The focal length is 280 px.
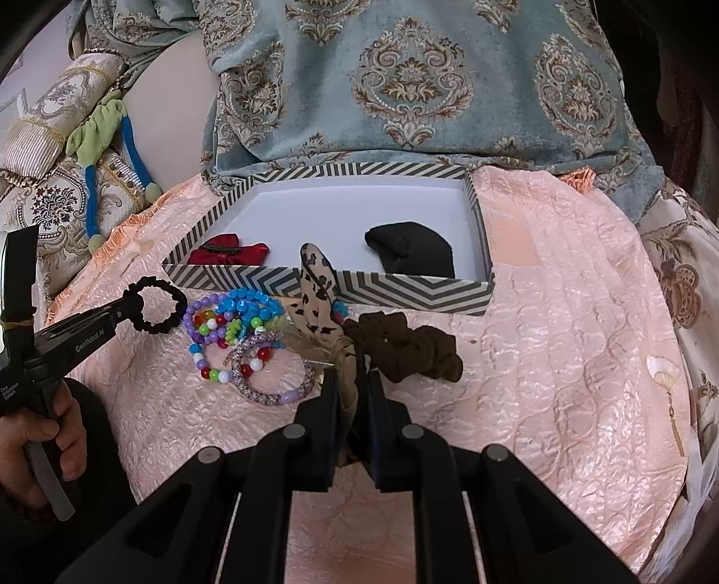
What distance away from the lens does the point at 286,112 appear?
0.416 metres

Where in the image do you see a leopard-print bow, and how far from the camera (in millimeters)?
(319,292), 154 millimeters

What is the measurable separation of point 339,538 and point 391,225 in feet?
0.798

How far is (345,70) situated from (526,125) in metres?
0.319

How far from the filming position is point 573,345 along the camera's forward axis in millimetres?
153

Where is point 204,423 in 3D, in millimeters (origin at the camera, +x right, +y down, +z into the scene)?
(-100, 81, 161)

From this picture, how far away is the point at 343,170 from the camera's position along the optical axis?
359mm

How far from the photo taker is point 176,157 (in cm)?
62.7

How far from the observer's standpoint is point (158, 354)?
0.706 ft

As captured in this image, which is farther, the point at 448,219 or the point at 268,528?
the point at 448,219

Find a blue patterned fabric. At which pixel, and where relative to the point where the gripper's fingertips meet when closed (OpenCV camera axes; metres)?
[405, 90], offset (0.094, -0.394, 0.215)

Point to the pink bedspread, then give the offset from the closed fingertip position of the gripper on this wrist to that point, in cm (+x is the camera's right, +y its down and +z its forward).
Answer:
(562, 315), offset (17.4, -3.0, 4.5)

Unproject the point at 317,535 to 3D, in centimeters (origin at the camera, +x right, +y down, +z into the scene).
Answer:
(-1.6, 11.7, 10.5)

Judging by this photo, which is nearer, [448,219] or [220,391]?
[220,391]

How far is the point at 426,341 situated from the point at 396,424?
72 mm

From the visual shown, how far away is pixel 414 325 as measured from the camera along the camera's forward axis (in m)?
0.198

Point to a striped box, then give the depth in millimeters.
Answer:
[405, 288], 192 millimeters

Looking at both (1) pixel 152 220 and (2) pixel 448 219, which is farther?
(1) pixel 152 220

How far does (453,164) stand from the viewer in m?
0.347

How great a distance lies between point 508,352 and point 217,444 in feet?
0.671

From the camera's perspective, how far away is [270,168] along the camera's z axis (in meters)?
0.478
